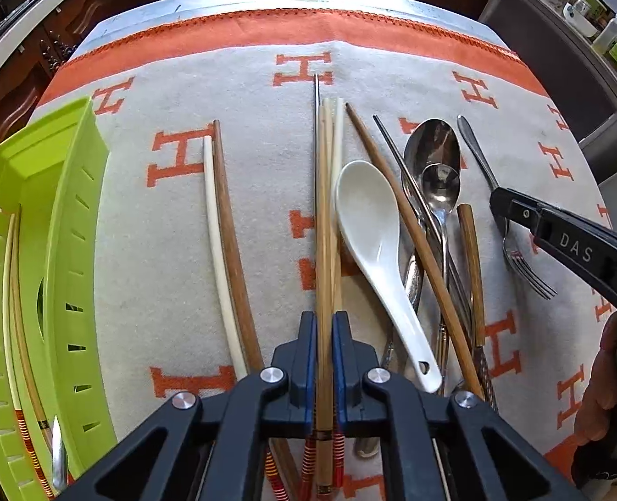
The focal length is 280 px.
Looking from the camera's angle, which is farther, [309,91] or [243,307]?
[309,91]

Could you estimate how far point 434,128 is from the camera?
0.154 meters

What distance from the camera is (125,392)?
0.115 metres

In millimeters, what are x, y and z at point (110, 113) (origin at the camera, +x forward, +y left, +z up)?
(166, 161, 110)

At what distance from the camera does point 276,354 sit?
0.092 m

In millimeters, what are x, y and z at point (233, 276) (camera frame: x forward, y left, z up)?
(138, 38, -13)

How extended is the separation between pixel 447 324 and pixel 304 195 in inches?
4.11

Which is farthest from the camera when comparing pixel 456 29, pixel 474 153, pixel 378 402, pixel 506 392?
pixel 456 29

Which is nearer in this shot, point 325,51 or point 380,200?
point 380,200

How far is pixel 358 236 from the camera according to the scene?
140 millimetres

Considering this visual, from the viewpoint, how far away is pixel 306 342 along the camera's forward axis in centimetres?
9.6

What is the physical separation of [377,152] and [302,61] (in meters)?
0.109

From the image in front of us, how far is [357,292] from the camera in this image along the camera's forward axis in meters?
0.142

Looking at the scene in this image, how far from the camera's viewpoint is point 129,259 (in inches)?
5.39

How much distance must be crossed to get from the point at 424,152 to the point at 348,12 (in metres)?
0.222

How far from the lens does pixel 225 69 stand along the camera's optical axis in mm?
185

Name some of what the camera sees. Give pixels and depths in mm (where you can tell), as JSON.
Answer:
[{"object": "fork", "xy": [529, 274], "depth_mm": 156}, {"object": "brown chopstick", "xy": [224, 237], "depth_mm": 143}, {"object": "white ceramic spoon", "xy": [370, 224], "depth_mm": 143}, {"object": "lime-green slotted tray", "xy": [68, 224]}, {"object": "pale bamboo chopstick", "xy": [323, 214], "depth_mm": 144}]

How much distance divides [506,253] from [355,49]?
0.694 ft
